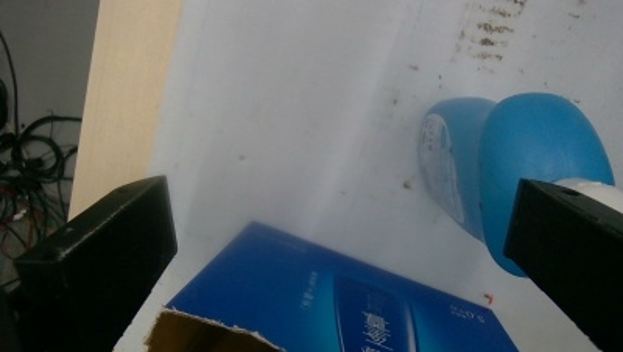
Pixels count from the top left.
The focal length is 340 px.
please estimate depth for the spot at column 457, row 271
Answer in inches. It's about 12.6 inches away.
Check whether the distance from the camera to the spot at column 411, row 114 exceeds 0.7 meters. No.
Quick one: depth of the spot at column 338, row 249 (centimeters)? About 32.9 centimeters from the camera.
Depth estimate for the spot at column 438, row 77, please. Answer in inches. It's roughly 11.4 inches from the lens.
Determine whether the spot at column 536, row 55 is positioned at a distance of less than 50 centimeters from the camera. Yes.
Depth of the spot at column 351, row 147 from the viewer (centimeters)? The depth is 30.9 centimeters.
